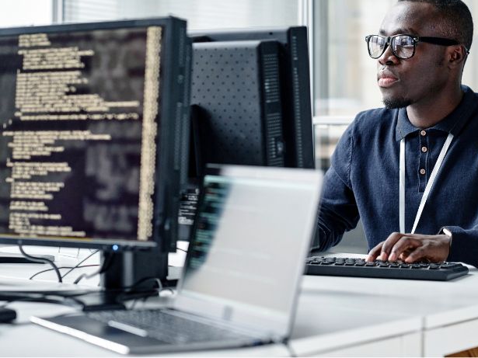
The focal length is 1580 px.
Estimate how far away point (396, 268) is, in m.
3.16
